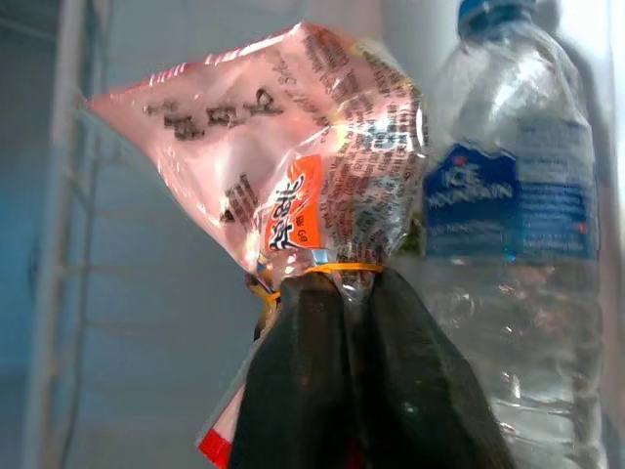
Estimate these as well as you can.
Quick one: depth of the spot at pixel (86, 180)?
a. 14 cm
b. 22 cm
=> b. 22 cm
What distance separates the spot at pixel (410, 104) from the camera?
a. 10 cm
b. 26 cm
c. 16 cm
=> a. 10 cm
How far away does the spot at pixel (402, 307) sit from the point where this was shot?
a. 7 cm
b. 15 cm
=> a. 7 cm
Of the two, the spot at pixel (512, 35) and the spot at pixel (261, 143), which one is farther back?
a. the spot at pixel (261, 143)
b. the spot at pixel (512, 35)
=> b. the spot at pixel (512, 35)
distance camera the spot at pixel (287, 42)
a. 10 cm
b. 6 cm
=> a. 10 cm
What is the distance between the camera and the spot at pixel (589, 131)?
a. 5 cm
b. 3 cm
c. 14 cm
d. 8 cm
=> c. 14 cm
